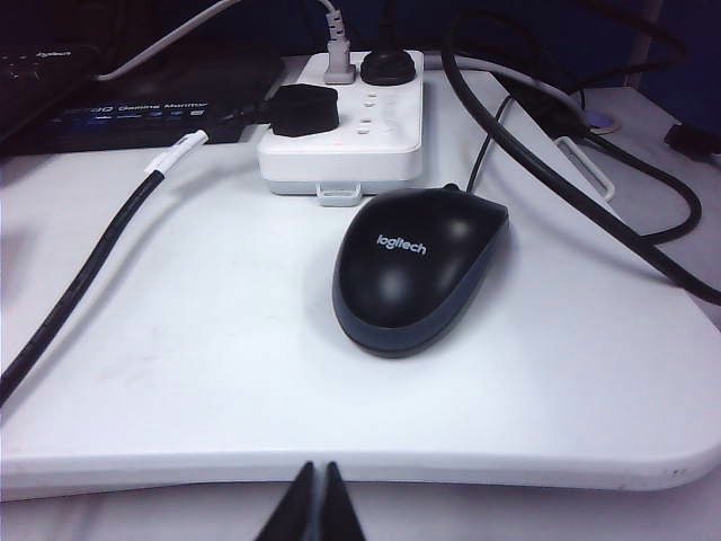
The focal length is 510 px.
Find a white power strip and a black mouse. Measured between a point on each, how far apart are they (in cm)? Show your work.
White power strip: pixel (368, 154), depth: about 27.4 cm
Black mouse: pixel (419, 247), depth: about 19.9 cm
Difference in the image plane: about 5.6 cm
Depth difference = 27.4 - 19.9 = 7.5 cm
Straight-line distance = sqrt(difference in the image plane^2 + depth difference^2) = sqrt(5.6^2 + 7.5^2) = 9.4 cm
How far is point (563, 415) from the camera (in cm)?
17.6
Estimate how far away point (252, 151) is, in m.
0.34
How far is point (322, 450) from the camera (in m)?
0.17
